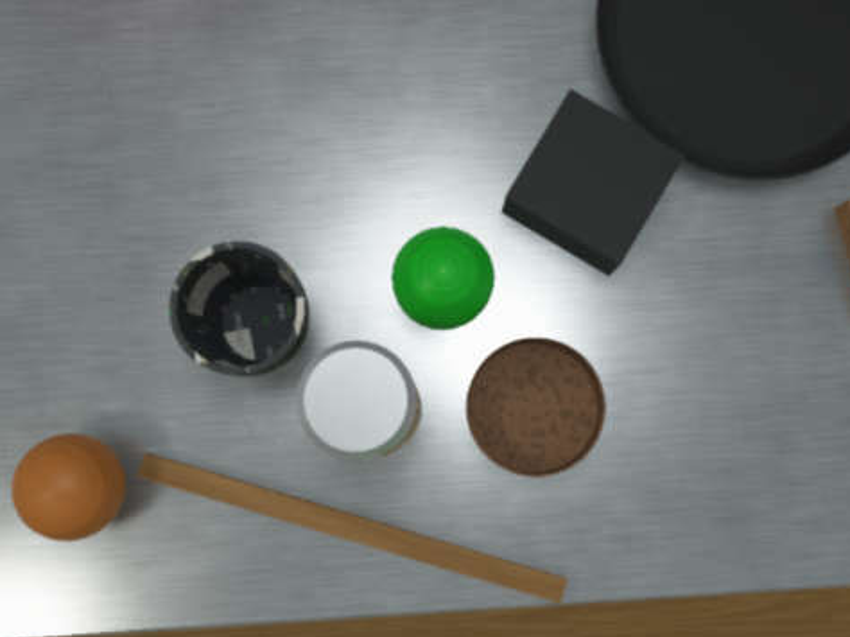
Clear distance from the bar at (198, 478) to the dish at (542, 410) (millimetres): 47
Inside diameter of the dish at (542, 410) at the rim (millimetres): 74
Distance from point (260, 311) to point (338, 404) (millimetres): 154
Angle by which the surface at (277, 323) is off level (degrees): 0
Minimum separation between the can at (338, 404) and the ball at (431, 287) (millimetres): 25
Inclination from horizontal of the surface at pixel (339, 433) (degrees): 0
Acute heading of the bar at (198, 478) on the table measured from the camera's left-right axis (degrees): 17
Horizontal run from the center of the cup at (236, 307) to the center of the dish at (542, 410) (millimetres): 161
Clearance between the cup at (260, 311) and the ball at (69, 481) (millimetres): 71
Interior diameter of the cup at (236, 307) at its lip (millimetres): 60
